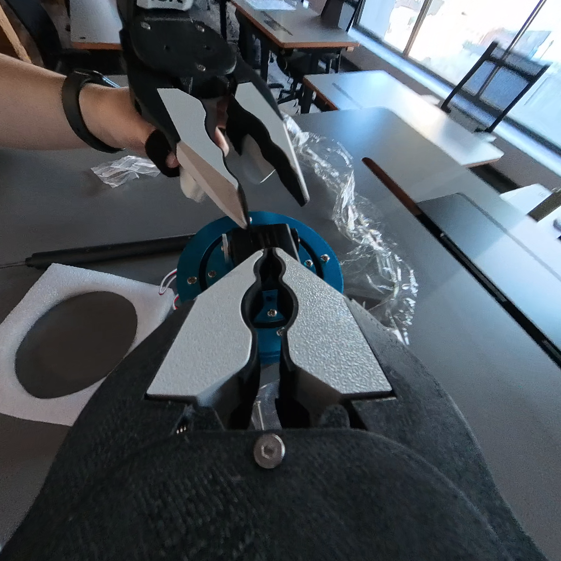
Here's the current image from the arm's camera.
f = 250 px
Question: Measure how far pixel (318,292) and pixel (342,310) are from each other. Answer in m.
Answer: 0.013 m

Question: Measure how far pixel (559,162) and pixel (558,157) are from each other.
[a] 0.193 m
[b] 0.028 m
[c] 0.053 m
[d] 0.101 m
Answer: [d]

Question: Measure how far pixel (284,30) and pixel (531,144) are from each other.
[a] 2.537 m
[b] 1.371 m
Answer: [a]

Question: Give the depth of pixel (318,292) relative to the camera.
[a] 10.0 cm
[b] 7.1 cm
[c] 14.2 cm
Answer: [a]

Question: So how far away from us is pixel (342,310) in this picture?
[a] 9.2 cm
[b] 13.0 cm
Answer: [a]

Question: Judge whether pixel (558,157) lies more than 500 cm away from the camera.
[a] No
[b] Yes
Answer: [a]

